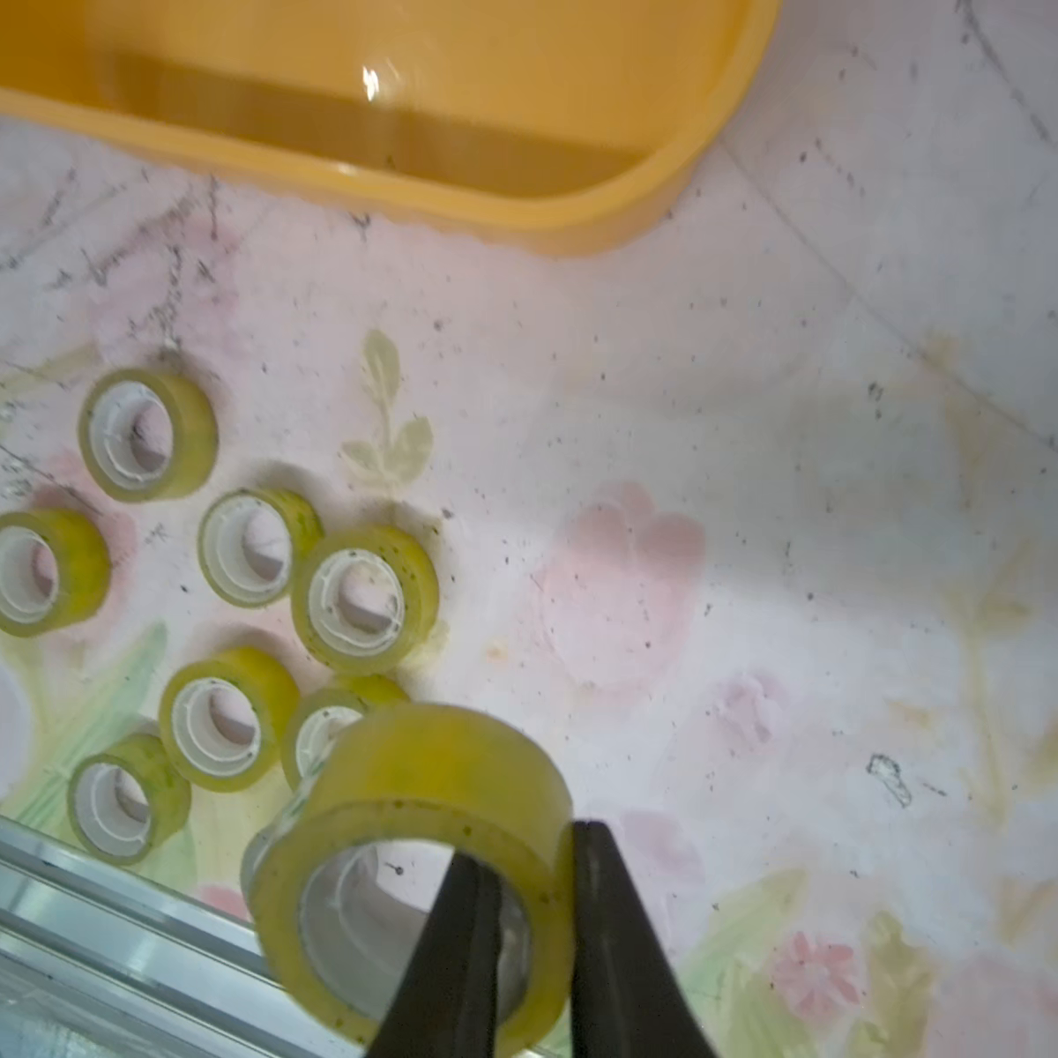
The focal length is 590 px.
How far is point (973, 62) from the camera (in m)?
0.17
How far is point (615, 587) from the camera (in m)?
0.20
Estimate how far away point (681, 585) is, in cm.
20.0
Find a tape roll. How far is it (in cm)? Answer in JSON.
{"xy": [39, 556], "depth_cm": 24.6}
